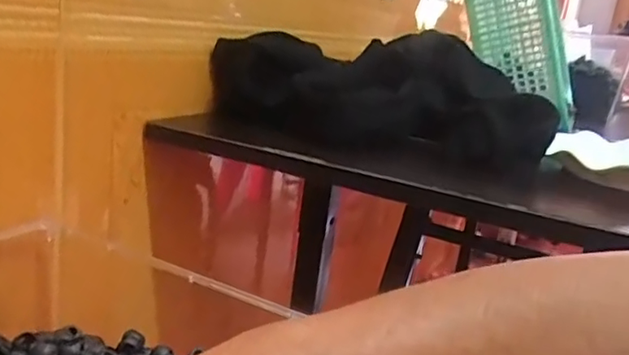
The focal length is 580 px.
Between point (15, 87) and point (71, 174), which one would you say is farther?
point (71, 174)

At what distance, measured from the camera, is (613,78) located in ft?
3.537

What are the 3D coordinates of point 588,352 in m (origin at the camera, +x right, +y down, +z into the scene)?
(0.109, 0.069, 0.232)

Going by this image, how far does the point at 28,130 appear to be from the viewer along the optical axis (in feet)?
1.472

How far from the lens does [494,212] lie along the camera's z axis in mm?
413

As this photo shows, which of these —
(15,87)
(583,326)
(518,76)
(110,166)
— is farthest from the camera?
(518,76)

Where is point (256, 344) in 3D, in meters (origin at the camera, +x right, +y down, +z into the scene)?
(-0.023, 0.065, 0.228)

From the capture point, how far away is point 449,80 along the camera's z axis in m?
0.578

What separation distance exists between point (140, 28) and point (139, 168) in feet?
0.446

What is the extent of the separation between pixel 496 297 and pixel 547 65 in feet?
1.801

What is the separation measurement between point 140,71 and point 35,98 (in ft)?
0.359

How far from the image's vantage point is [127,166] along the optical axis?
557 mm

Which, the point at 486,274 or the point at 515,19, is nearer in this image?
the point at 486,274

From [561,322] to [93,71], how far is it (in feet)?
1.339

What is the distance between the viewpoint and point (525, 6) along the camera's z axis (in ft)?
2.379

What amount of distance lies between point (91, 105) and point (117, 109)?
2.9 centimetres

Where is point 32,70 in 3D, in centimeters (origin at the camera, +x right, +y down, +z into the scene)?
(-21.1, -8.0, 43.6)

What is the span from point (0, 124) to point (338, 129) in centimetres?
27.9

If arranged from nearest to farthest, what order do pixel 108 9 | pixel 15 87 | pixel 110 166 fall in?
pixel 15 87
pixel 108 9
pixel 110 166

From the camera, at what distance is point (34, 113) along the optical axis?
0.450 m

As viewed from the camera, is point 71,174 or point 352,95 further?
point 352,95

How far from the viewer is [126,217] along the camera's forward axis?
0.564 metres

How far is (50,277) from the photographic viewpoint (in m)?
0.487
